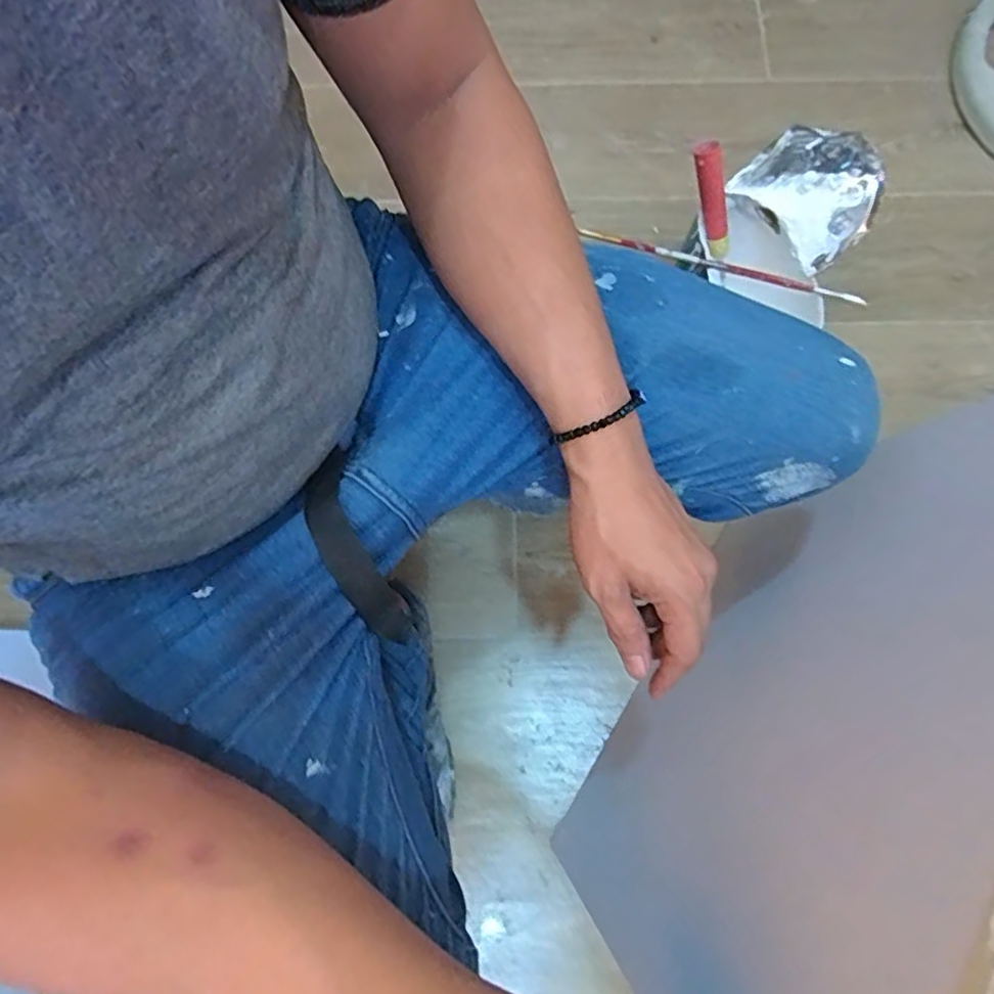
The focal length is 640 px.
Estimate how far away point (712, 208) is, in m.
0.657
